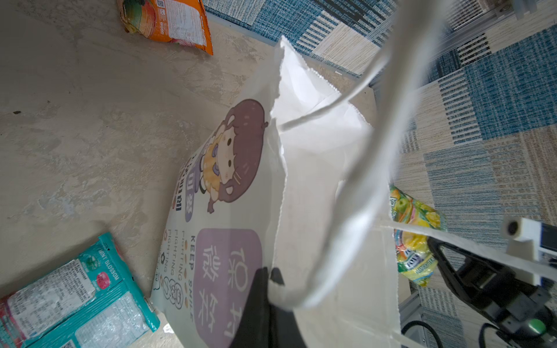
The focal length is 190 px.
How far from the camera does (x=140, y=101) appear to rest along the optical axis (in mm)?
318

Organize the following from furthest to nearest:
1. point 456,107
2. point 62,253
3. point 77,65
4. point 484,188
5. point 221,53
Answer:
1. point 456,107
2. point 484,188
3. point 221,53
4. point 77,65
5. point 62,253

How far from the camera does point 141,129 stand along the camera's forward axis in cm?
31.2

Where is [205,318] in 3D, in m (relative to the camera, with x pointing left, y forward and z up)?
(0.041, 0.129, -0.093)

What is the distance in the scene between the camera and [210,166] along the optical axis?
0.522 ft

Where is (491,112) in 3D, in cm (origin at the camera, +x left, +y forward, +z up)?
(-62.2, 53.6, 14.5)

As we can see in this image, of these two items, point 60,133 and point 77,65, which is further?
point 77,65

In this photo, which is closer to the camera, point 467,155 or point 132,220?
point 132,220

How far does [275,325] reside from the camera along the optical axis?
0.062 m

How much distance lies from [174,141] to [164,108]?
0.057 m

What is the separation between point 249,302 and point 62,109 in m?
0.357

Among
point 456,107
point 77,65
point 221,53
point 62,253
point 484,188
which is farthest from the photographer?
point 456,107

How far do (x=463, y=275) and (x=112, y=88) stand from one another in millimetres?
574

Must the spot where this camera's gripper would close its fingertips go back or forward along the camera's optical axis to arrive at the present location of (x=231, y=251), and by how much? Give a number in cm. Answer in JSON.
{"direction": "forward", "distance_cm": 2.1}

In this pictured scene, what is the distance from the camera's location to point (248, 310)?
0.222 feet

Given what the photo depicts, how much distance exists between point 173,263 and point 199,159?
0.346 ft

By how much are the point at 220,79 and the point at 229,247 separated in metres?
0.371

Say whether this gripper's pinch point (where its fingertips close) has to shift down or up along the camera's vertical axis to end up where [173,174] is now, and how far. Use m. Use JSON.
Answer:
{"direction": "up", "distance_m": 0.041}

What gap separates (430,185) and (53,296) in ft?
2.963

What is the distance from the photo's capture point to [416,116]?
68.6 centimetres

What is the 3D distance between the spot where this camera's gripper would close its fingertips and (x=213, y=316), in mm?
56

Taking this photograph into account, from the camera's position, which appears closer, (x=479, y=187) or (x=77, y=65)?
(x=77, y=65)

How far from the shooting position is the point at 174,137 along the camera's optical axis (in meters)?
0.337

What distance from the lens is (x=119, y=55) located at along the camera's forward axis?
0.315 metres

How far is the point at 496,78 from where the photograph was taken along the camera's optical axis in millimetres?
528

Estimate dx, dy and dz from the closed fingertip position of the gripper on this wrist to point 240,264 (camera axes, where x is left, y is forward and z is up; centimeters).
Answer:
(1.4, 1.3, 0.1)

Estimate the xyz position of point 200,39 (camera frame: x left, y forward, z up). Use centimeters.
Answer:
(12.7, 37.0, 22.9)
